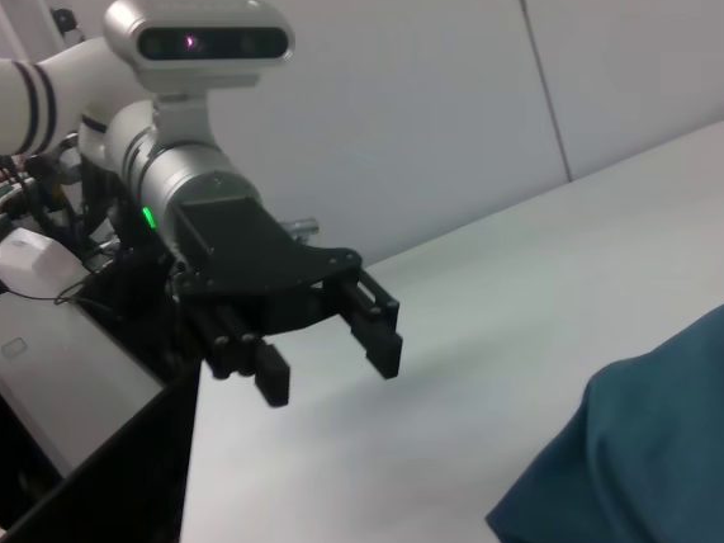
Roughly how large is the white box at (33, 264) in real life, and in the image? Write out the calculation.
Actual size ≈ 16.1 cm
Endpoints: (7, 238), (60, 291)
Size in pixels = √((60 − 7)² + (291 − 238)²) = 75 px
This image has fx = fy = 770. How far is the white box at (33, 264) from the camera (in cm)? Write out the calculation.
Distance = focal length × actual size ÷ size in pixels = 770 × 16.1 ÷ 75 = 165.3 cm
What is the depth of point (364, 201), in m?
0.790
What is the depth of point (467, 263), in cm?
70.3
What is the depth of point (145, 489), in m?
0.696
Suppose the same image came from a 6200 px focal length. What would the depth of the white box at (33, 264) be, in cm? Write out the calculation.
Distance = focal length × actual size ÷ size in pixels = 6200 × 16.1 ÷ 75 = 1330.9 cm
